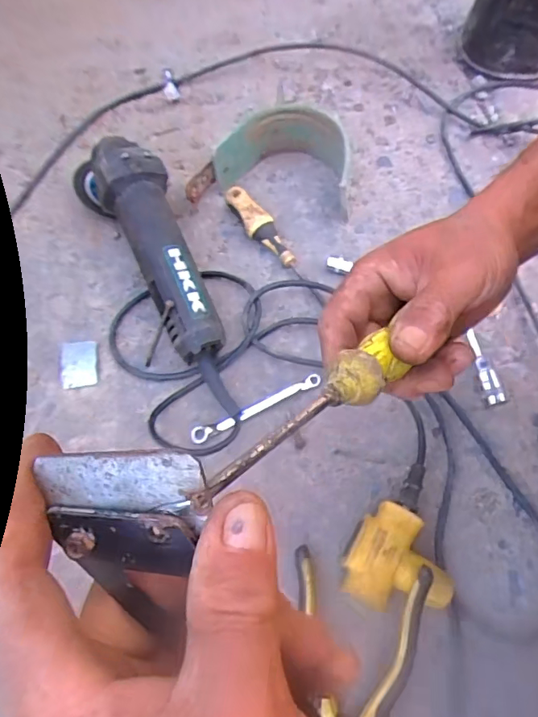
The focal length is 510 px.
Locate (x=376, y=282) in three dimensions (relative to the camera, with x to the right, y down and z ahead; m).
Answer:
(0.059, -0.042, 0.277)

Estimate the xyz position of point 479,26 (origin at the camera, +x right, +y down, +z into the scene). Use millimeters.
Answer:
(278, -439, 670)

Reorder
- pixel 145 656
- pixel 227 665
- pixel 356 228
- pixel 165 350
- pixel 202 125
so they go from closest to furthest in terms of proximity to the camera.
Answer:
pixel 227 665 < pixel 145 656 < pixel 165 350 < pixel 356 228 < pixel 202 125

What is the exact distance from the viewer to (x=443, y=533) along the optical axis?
1.514ft

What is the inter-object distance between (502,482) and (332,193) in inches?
14.95

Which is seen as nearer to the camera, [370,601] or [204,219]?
[370,601]

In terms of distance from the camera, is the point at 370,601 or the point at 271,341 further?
the point at 271,341

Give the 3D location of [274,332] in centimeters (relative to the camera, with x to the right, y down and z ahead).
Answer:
(0.6, -2.8, 54.5)

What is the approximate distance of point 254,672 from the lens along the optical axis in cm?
12.2

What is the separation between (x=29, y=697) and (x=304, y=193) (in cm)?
58.5

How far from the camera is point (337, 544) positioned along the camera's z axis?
0.46 meters

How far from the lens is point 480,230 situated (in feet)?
0.89

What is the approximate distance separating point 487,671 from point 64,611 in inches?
16.18

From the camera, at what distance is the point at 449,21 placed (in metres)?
0.78

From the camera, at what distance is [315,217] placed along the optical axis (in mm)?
605

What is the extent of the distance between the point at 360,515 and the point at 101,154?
461mm

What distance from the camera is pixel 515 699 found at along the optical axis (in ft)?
1.35

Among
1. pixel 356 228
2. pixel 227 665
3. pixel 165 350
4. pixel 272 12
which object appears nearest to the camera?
pixel 227 665

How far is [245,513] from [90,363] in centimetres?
42.5

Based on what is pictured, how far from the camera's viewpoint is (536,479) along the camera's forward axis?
18.86 inches

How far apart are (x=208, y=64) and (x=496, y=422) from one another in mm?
608

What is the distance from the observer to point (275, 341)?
0.55m

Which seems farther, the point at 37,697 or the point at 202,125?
the point at 202,125
